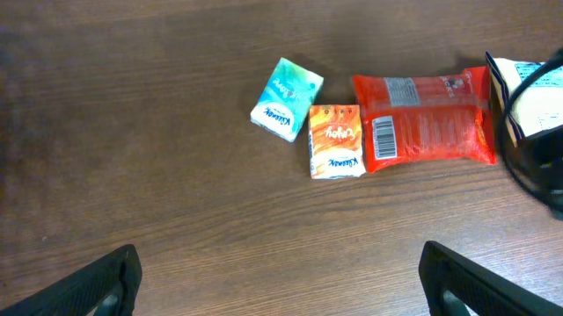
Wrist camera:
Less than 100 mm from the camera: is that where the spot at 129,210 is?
no
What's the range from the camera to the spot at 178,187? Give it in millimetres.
approx. 297 mm
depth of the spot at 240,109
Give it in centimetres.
approx. 32.2 cm
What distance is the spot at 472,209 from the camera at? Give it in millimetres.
approx. 316 mm
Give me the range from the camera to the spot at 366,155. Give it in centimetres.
approx. 29.6 cm
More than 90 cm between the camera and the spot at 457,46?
no
